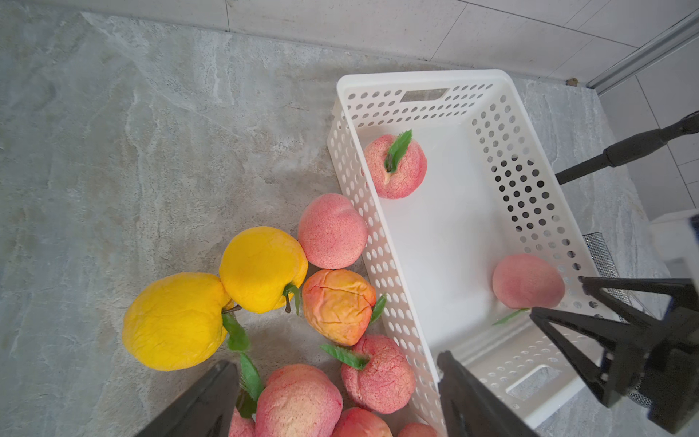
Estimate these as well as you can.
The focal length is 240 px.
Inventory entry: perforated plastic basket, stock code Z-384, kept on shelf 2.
distance from camera to the worktop at (151, 132)? Tell me briefly. Close to 250mm.
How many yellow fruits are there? There are two yellow fruits.
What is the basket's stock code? Z-384
Give me the direct distance from the worktop at (151, 132) to the basket at (416, 75). Tell me briefly. roughly 282mm
quick check: pixel (66, 338) or the basket at (416, 75) closer to cam? Tell me briefly. Going with pixel (66, 338).
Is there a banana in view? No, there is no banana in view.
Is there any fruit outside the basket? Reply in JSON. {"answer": "yes"}
